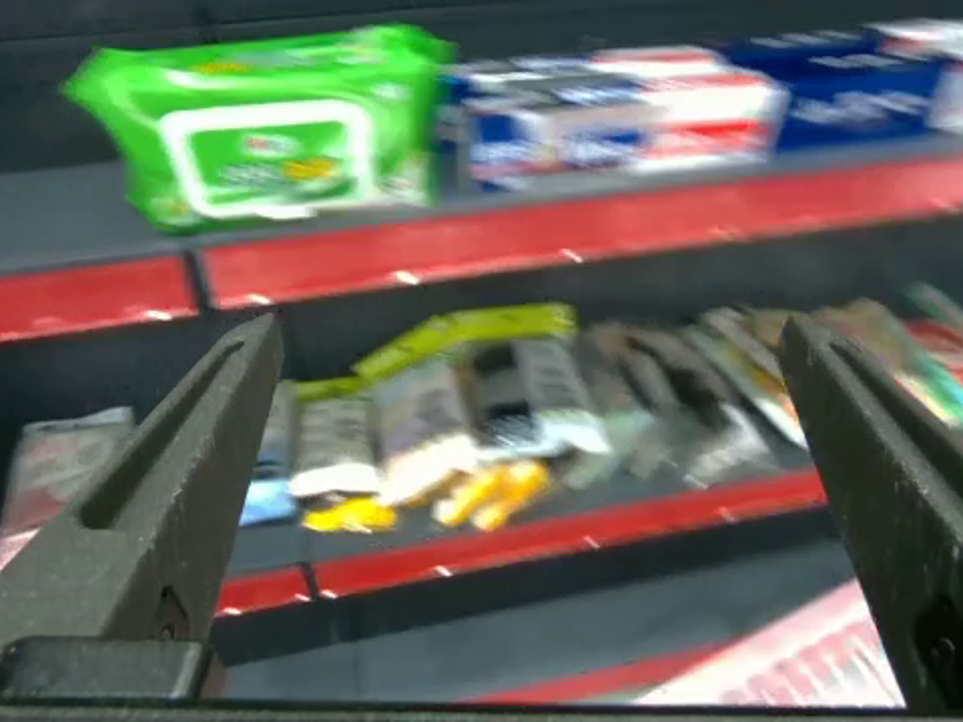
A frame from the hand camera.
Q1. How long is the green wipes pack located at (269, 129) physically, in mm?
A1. 185

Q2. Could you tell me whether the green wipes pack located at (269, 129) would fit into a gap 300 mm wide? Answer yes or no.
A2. Yes

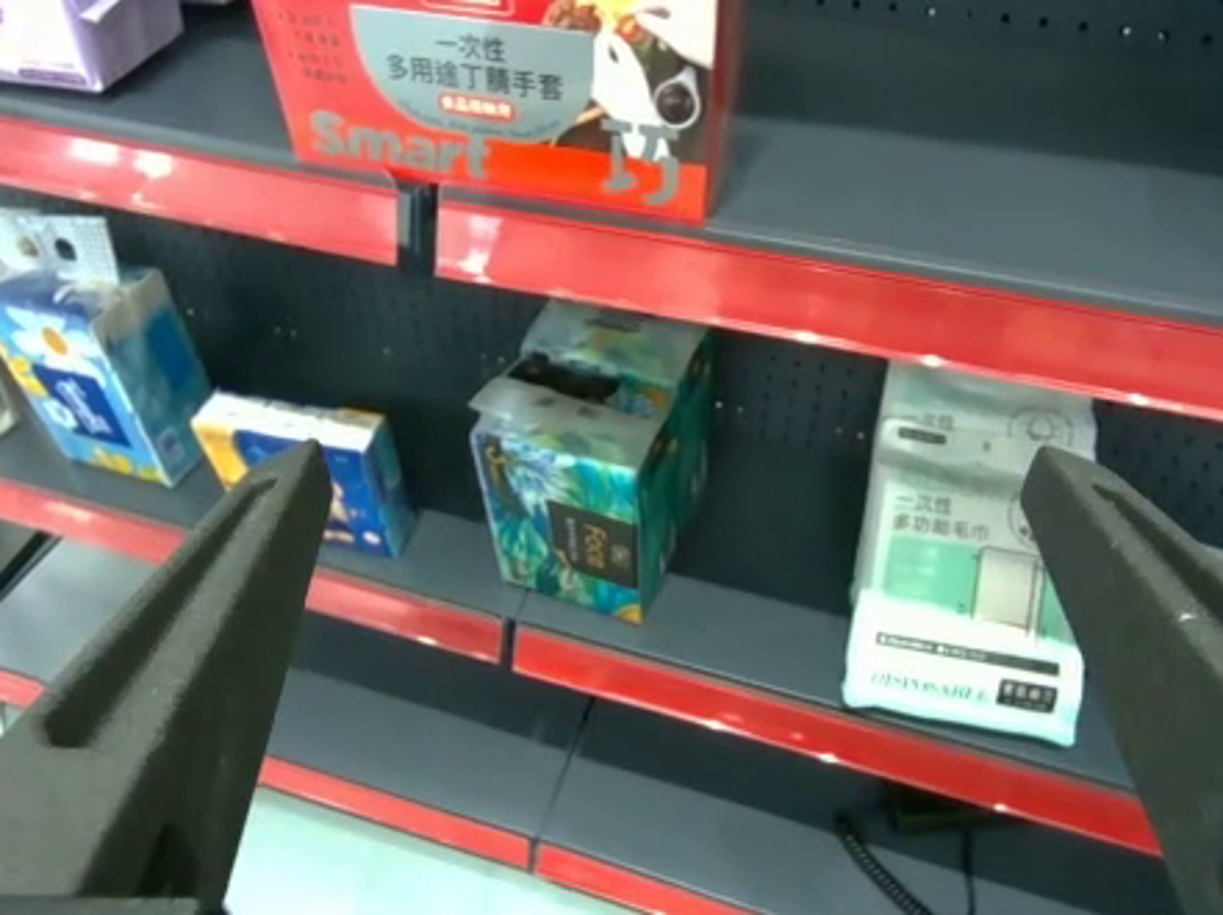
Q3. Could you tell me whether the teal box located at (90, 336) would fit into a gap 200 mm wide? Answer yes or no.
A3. Yes

